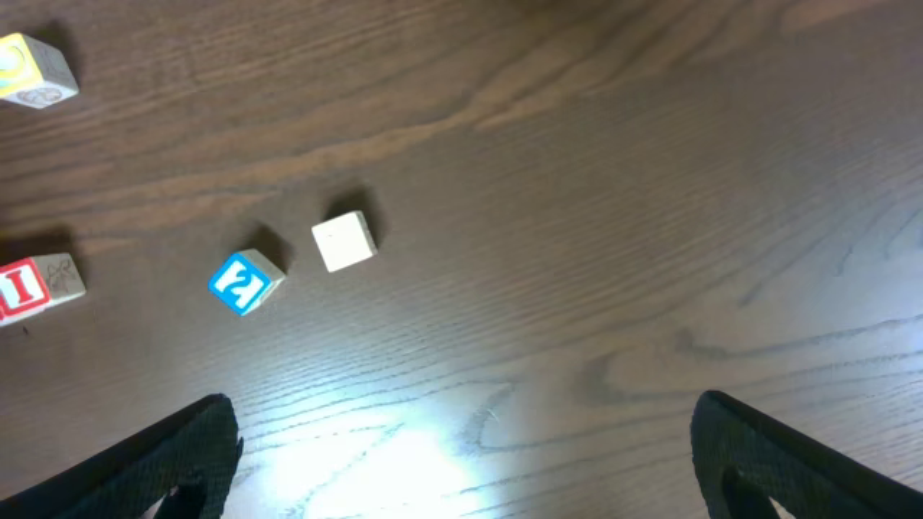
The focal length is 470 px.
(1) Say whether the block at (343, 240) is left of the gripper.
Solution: Yes
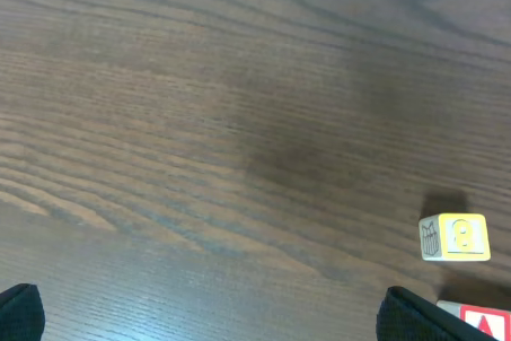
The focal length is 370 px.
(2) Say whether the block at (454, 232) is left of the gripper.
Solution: No
